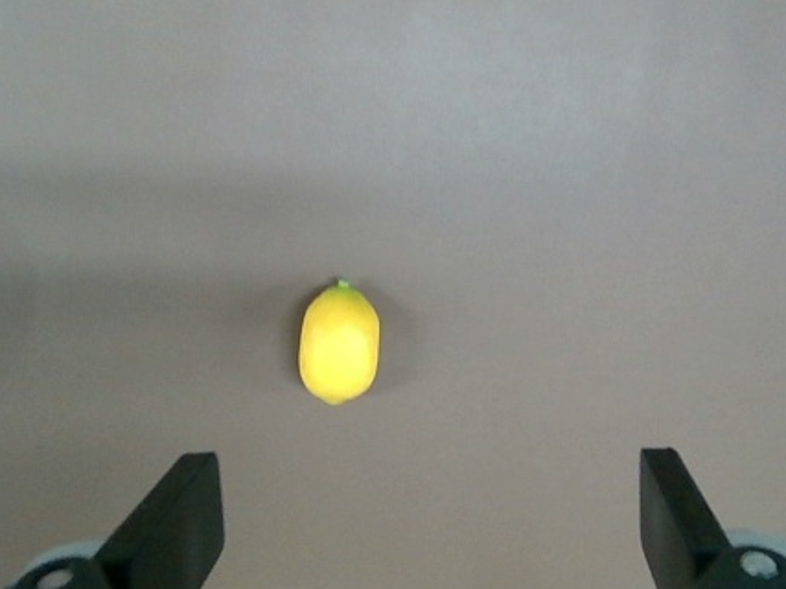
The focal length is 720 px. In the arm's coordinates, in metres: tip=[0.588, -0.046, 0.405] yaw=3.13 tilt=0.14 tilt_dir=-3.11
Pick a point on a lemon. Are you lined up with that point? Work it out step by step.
Lemon: at (341, 324)
Where the gripper would land: (387, 219)
Gap right in the picture ≈ -0.036 m
Gap up in the picture ≈ -0.068 m
Picture right, in the arm's axes = (cos(yaw), sin(yaw)) = (cos(3.13), sin(3.13)) = (-1.000, 0.012)
Picture up, in the arm's axes = (-sin(yaw), cos(yaw)) = (-0.012, -1.000)
Move = gap right × picture right + gap up × picture up = -0.036 × (-1.000, 0.012) + (-0.068) × (-0.012, -1.000) = (0.037, 0.068) m
Goal = tip + move = (0.588, -0.046) + (0.037, 0.068) = (0.625, 0.022) m
Length of the move = √(0.037² + 0.068²) = 0.077 m
Lined up (within 0.02 m)? 0.077 ≥ 0.02, so no
